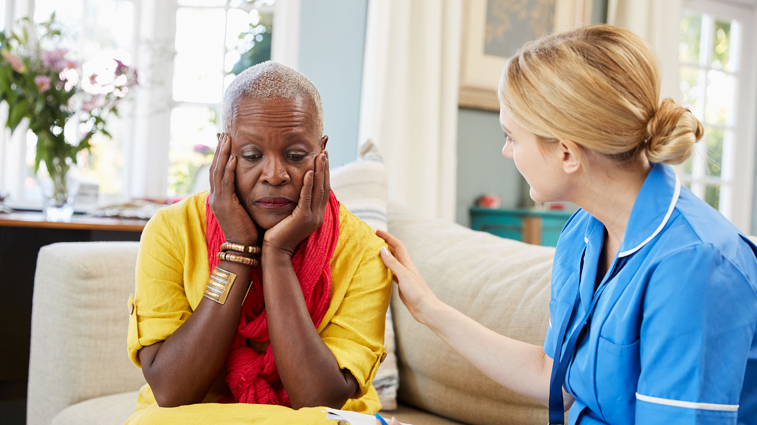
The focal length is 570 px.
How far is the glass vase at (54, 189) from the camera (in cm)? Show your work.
Endpoints: (45, 163), (45, 219)
Physical size ≈ 21.1 cm
Apparent size = 219 - 163 = 56 px
Depth = focal length × physical size / apparent size = 570 × 21.1 / 56 = 214.8 cm
